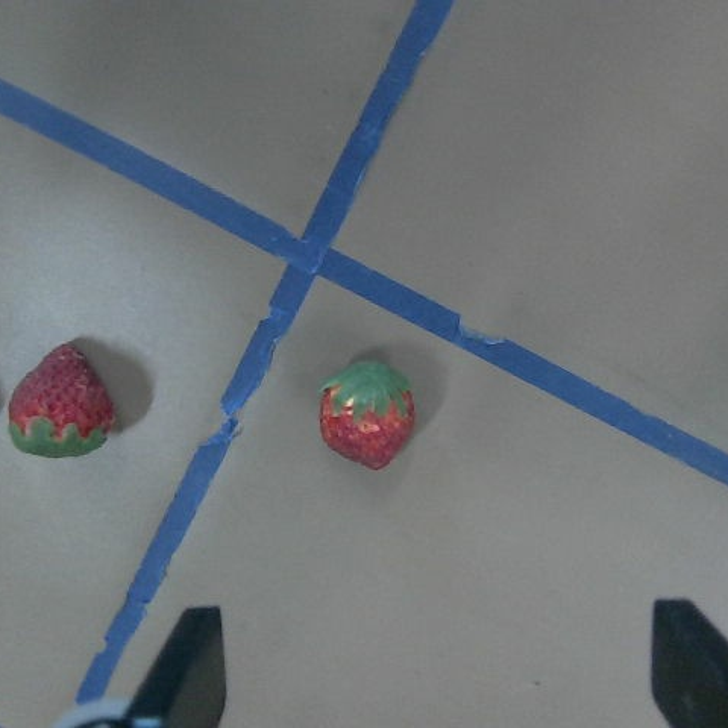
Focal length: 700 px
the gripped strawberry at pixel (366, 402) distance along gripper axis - 2.3 in.
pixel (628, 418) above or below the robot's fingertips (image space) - Above.
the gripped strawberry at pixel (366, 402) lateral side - Left.
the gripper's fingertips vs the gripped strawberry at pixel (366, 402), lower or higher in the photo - Lower.
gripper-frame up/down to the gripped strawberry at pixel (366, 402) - 1.6 in up.
